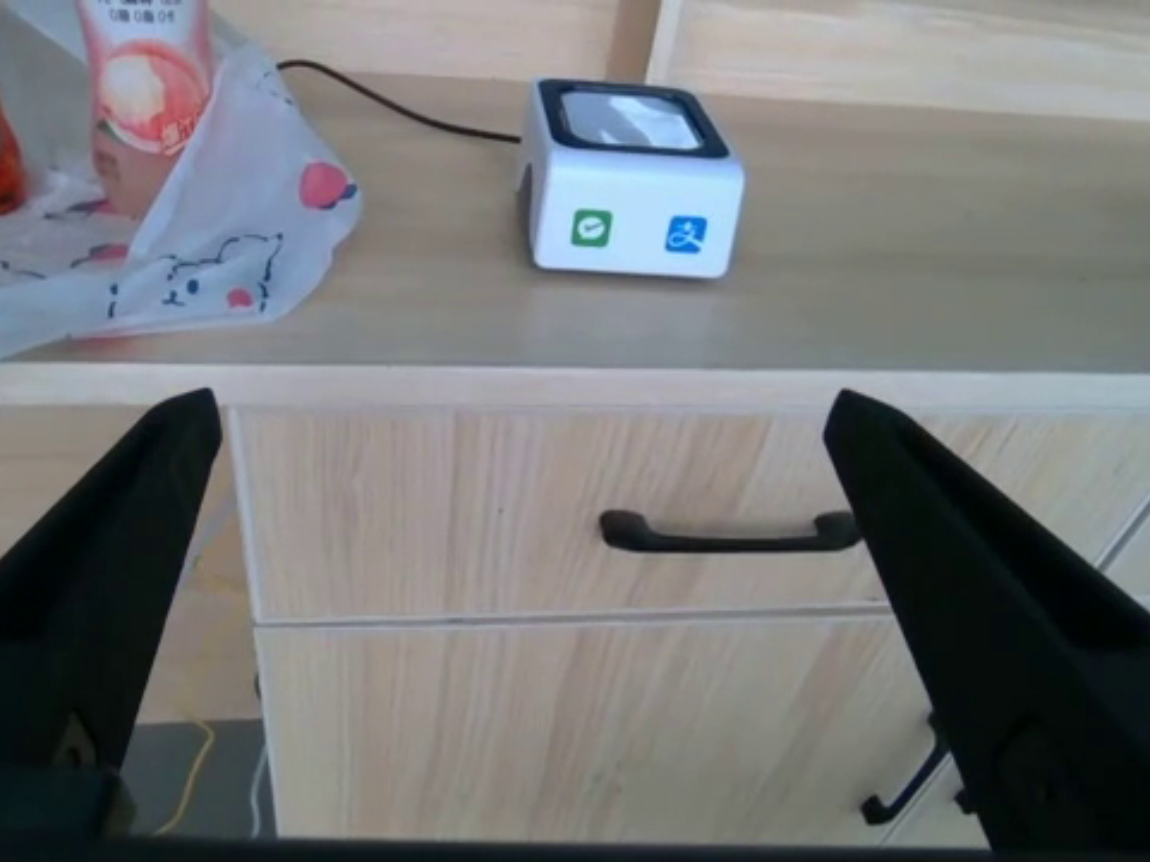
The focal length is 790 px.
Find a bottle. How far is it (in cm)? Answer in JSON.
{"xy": [144, 37], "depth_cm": 34.7}
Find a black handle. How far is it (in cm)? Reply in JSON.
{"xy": [628, 535], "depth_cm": 36.4}
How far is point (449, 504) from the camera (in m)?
0.36
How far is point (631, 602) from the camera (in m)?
0.41
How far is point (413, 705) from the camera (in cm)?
44.8
